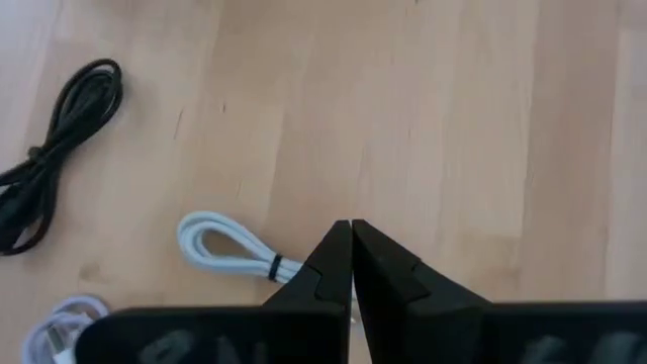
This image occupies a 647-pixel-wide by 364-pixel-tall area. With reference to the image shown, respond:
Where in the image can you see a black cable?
[61, 151]

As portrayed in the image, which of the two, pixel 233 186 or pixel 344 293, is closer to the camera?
pixel 344 293

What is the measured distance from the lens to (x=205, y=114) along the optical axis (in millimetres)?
183

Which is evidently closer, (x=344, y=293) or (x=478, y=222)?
(x=344, y=293)

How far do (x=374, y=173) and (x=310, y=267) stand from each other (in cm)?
11.4

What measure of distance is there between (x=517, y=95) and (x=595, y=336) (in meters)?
0.18

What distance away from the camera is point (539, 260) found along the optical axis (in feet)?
0.57

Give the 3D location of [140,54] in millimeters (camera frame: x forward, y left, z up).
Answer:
(186, 105, 74)

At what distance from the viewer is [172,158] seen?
18.0 cm

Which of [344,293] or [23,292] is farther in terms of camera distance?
[23,292]

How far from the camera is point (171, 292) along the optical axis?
173mm

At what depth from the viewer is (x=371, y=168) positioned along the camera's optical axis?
7.07 inches

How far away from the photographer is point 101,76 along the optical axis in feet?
0.59

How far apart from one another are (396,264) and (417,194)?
0.11 metres

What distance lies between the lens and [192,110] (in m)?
0.18

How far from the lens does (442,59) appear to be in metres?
0.19

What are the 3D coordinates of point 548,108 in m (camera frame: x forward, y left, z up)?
(0.183, -0.126, 0.042)

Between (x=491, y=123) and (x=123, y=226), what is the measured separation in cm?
21.0
